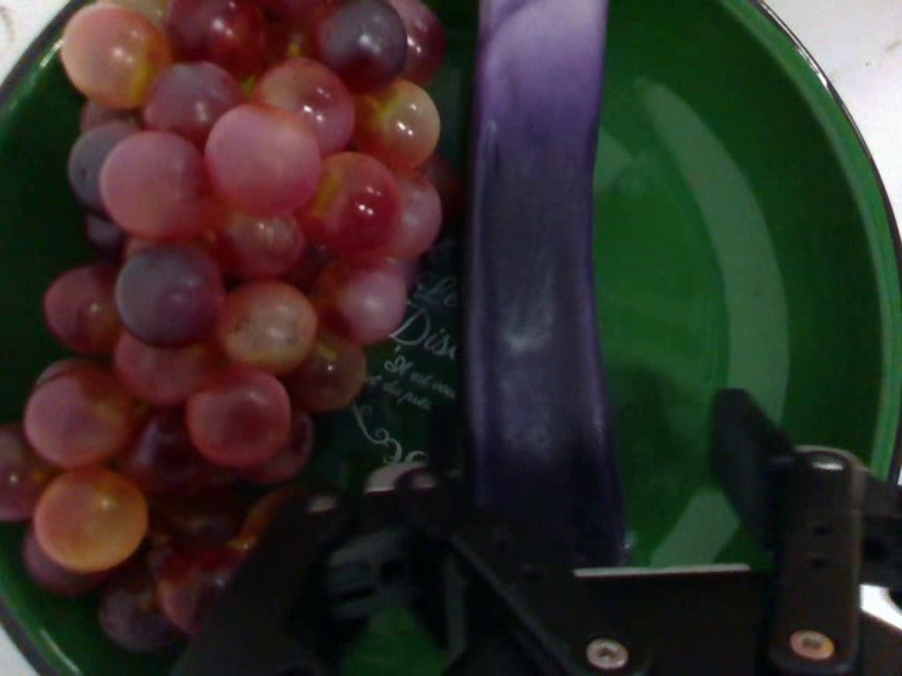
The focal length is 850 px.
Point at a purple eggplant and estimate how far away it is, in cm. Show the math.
Location: (537, 282)
Opposite edges: (466, 285), (594, 281)
Size in pixels = sqrt((594 - 466)**2 + (285 - 281)**2) = 128 px
True size ~ 2.9 cm
Distance from the camera = focal length * true size / size in pixels = 850 * 2.9 / 128 = 19.3 cm
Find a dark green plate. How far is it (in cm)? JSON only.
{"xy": [733, 254], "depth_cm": 22.7}
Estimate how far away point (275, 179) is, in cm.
16.9
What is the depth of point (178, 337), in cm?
17.6
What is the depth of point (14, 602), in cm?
19.0
